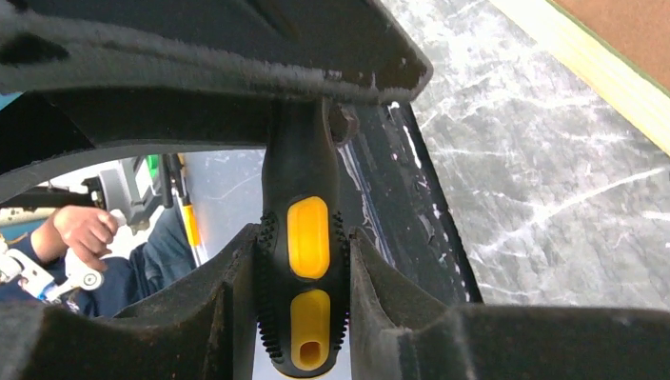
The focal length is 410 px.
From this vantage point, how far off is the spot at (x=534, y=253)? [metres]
0.236 m
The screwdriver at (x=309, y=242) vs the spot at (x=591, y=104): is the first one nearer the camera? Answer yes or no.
Yes
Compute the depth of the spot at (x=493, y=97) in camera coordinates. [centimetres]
23.7 cm
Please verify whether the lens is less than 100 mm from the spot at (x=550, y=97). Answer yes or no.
No
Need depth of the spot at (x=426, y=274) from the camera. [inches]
11.9 in
